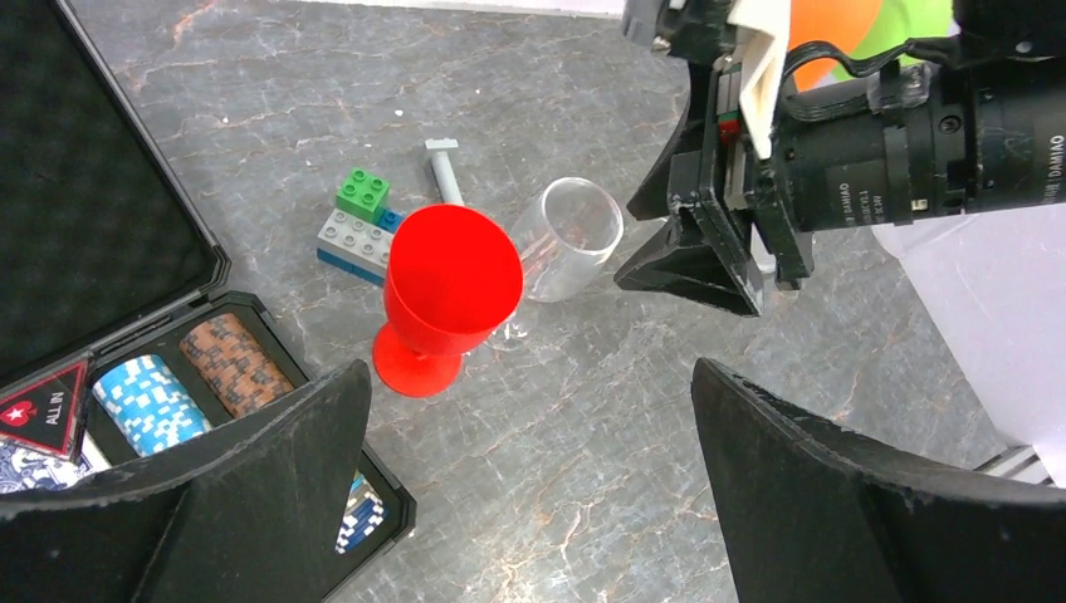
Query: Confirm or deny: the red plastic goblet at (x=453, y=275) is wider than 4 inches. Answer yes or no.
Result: no
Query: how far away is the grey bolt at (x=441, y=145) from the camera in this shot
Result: 20.3 inches
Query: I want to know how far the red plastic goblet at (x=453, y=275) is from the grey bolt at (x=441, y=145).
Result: 7.6 inches
